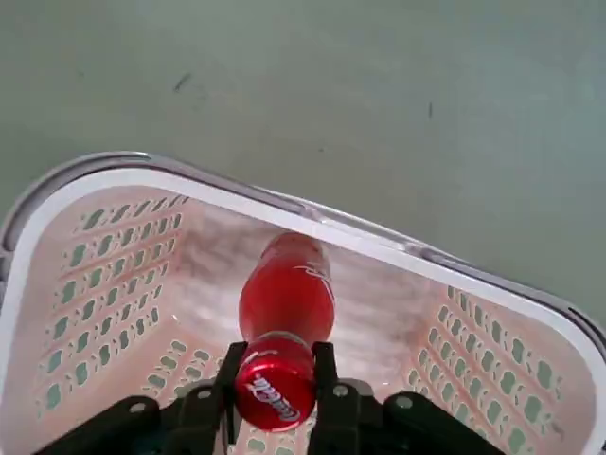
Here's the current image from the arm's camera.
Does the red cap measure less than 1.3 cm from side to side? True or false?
false
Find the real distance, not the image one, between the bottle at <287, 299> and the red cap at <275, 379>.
roughly 6 cm
